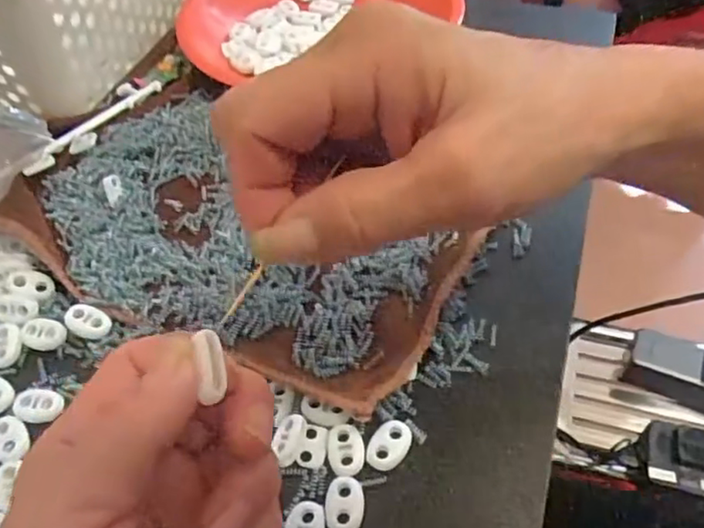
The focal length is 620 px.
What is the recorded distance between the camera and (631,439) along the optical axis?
0.699 metres

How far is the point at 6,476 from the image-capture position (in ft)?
0.870

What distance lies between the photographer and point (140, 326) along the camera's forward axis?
0.306 m

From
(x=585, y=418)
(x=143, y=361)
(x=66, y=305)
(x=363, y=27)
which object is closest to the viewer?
(x=363, y=27)

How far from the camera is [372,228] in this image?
0.549 feet

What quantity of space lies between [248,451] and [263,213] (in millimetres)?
75

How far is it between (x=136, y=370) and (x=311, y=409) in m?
0.097

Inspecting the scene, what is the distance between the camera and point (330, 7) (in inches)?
18.93

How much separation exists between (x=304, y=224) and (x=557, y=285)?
0.531 feet

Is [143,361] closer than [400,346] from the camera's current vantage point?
Yes

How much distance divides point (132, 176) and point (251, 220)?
0.735ft

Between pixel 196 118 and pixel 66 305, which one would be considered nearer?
pixel 66 305

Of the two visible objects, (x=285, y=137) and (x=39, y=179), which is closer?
(x=285, y=137)

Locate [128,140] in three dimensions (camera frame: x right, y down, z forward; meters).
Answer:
(-0.141, -0.078, 0.391)

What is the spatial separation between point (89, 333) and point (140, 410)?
0.146 meters

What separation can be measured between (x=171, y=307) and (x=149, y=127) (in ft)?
0.481

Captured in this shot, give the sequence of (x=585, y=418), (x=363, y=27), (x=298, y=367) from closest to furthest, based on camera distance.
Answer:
(x=363, y=27) → (x=298, y=367) → (x=585, y=418)

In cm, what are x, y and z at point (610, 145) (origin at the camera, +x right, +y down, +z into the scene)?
(7.5, -3.4, 18.0)

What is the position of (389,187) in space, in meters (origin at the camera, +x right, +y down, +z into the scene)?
(0.010, -0.020, 0.165)

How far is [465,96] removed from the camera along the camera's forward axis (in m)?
0.160

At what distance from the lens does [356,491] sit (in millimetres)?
251

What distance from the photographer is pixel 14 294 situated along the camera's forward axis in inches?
12.40

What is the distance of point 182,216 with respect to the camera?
35.4 centimetres
